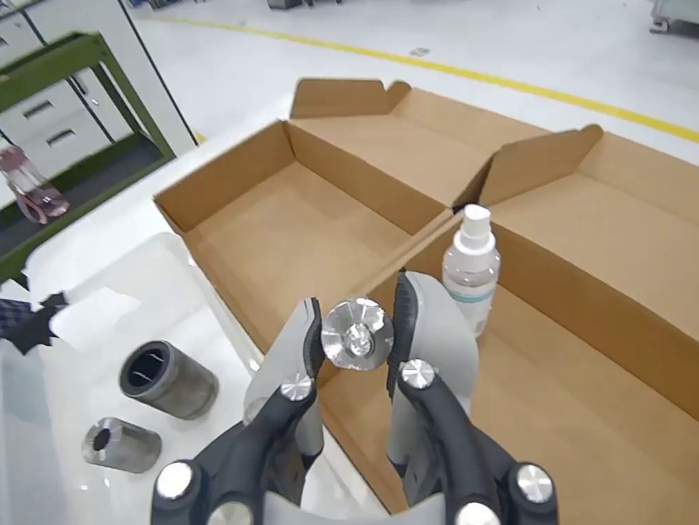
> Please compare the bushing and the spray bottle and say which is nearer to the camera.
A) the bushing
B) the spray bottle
B
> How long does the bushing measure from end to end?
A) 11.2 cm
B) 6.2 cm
B
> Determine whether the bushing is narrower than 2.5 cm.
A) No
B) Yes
A
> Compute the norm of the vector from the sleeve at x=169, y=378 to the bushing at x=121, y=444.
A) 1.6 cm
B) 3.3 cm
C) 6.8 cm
C
